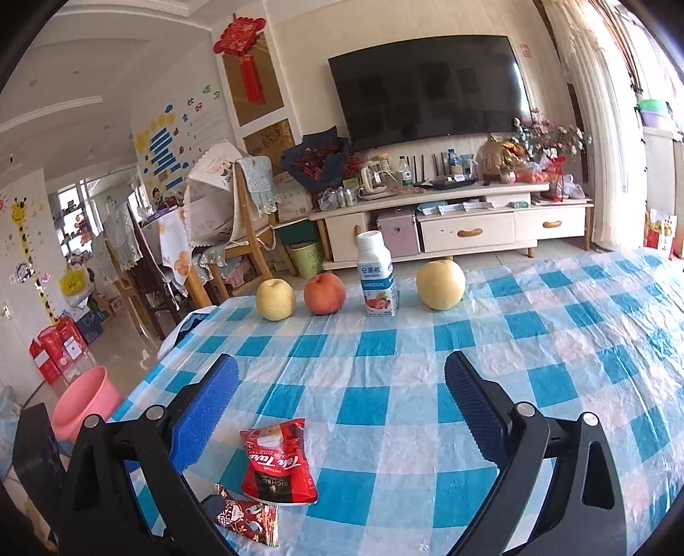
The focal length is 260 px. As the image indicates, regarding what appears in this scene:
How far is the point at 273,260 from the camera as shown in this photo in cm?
211.6

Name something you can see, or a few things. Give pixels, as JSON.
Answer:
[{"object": "pink basin", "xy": [86, 402]}]

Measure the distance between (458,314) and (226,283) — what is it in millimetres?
1766

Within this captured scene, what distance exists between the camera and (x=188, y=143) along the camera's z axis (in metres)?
1.842

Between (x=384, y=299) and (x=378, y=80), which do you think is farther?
(x=378, y=80)

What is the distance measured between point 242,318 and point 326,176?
118.6 cm

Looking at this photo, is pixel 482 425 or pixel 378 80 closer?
pixel 482 425

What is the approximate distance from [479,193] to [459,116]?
528 millimetres

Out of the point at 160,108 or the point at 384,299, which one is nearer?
the point at 384,299

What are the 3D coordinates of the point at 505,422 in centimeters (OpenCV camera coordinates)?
(4.9, 4.3, 6.1)

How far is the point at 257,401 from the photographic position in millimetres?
317

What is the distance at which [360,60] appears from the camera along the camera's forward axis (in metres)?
1.212

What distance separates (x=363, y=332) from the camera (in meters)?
0.406

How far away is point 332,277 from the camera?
47.0 cm

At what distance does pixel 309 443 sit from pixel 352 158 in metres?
1.644

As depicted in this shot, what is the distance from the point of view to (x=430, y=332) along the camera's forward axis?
0.364 metres

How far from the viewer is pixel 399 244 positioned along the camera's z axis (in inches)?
56.54

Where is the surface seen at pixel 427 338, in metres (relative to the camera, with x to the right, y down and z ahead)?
(0.118, 0.078, 0.353)
